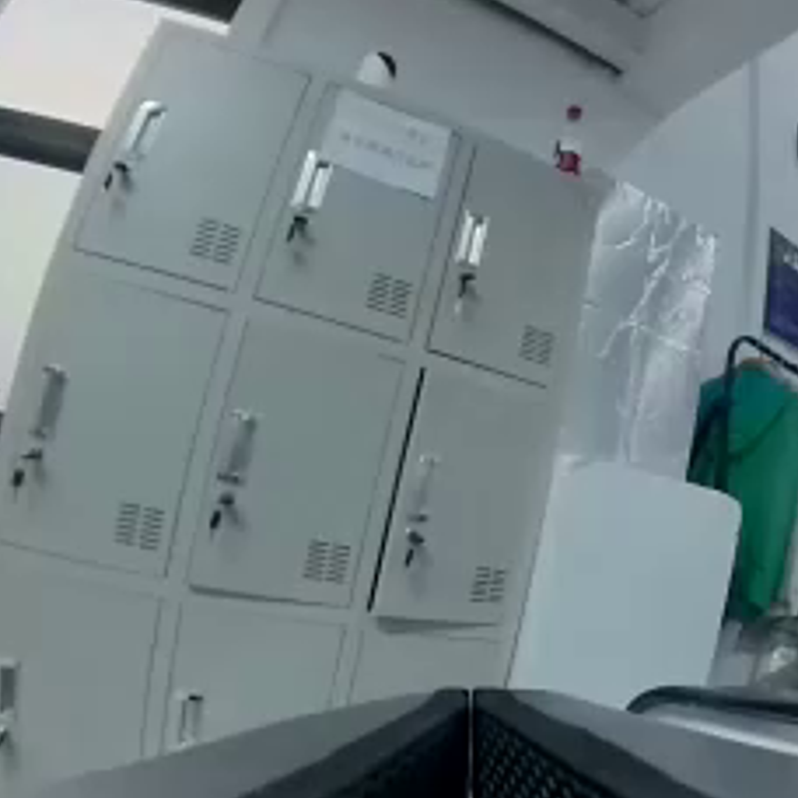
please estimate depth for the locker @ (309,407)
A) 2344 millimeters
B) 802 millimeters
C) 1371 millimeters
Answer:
B) 802 millimeters
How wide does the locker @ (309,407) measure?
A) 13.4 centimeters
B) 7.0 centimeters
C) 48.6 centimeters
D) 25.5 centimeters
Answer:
D) 25.5 centimeters
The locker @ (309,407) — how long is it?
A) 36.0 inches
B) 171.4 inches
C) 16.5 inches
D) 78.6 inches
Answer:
C) 16.5 inches
